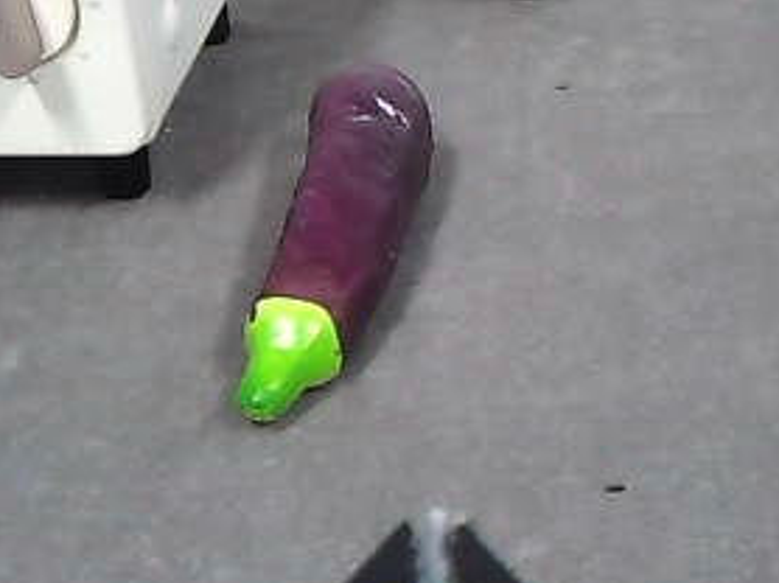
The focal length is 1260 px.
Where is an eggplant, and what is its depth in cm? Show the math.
Location: (368, 163)
Opposite edges: (282, 232), (395, 265)
Size in pixels = √((395 − 282)² + (265 − 232)²) = 118 px
Actual size ≈ 3.5 cm
Depth = focal length × actual size ÷ size in pixels = 1260 × 3.5 ÷ 118 = 37.4 cm
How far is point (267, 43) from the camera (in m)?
0.567
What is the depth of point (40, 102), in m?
0.402
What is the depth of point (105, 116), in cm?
40.7
